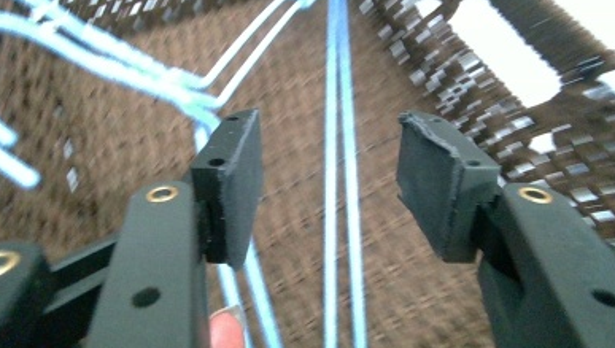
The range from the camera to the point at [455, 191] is 85 mm.
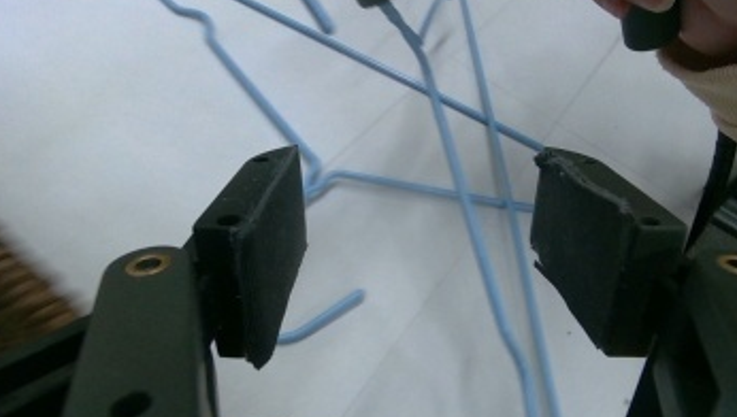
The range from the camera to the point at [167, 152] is 260 mm.
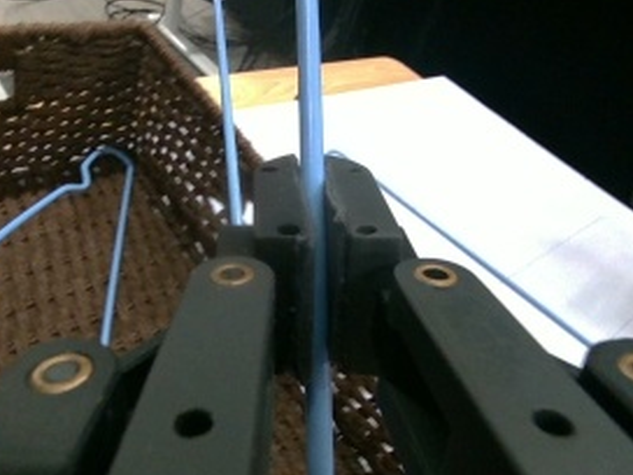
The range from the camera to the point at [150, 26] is 343 mm.
